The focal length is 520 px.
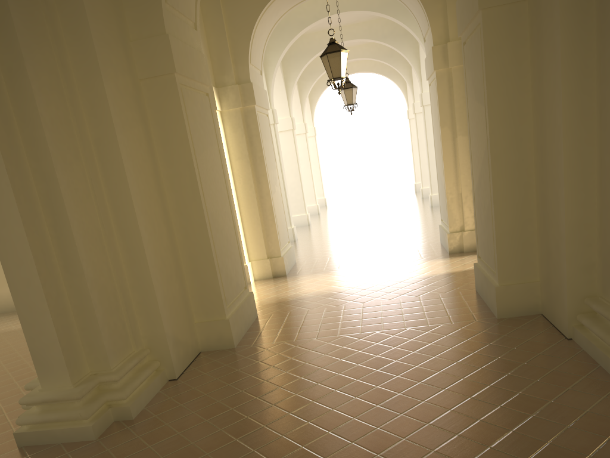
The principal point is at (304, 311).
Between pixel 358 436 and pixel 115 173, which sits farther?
pixel 115 173

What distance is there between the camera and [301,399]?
5.30 metres

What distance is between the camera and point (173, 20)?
6.47 meters

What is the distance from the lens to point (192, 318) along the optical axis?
281 inches

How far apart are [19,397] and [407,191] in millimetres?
24611

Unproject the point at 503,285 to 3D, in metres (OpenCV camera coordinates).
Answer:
(2.50, -0.34, 6.57)

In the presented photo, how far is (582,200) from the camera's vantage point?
17.2 feet

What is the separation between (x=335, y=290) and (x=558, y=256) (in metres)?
4.40

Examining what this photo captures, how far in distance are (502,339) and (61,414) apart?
481 centimetres

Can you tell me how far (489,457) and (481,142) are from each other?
4.33 m

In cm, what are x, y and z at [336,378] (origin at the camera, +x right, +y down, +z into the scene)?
(35, 72, 566)

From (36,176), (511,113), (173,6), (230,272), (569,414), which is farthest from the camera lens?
(230,272)

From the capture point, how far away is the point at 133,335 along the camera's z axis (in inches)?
241

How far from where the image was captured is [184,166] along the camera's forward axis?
21.8 feet

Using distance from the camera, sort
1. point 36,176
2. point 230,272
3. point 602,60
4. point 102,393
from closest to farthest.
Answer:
point 602,60 → point 36,176 → point 102,393 → point 230,272

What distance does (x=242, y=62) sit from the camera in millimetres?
10397

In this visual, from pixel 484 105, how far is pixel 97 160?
4496mm

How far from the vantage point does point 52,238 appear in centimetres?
527

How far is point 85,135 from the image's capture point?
560 centimetres

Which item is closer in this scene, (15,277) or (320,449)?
(320,449)

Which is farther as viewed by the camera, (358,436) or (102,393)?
(102,393)

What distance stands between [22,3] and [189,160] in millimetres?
2315

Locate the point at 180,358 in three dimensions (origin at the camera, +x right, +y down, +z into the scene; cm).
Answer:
(-158, 59, 660)
